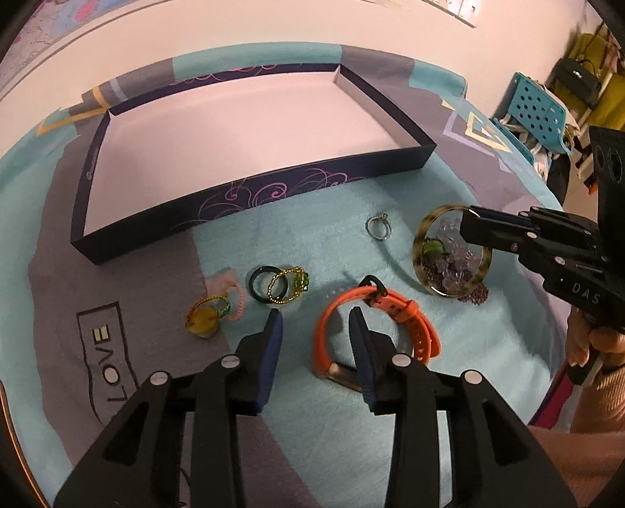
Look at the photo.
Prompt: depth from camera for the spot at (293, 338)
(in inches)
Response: 5.0 inches.

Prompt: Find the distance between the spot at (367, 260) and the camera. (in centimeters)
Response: It's about 15.7 centimeters away.

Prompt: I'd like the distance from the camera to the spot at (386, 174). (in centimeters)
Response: 19.8 centimeters or so.

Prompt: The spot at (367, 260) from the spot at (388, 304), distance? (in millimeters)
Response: roughly 34 millimeters

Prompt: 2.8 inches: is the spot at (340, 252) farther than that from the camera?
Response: yes

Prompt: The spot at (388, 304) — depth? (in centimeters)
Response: The camera is 13.7 centimeters from the spot at (388, 304).

